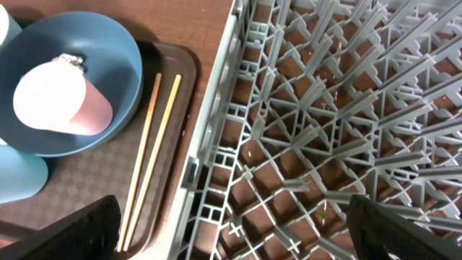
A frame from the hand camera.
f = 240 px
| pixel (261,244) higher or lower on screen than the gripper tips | Lower. |
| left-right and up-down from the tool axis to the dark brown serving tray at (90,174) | 7.4 inches left / 4.5 inches down. |
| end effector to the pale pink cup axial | 6.3 inches. |
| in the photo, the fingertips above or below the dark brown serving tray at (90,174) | Below. |
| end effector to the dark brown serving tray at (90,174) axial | 7.3 inches. |
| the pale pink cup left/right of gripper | Left. |
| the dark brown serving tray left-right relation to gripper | Left. |
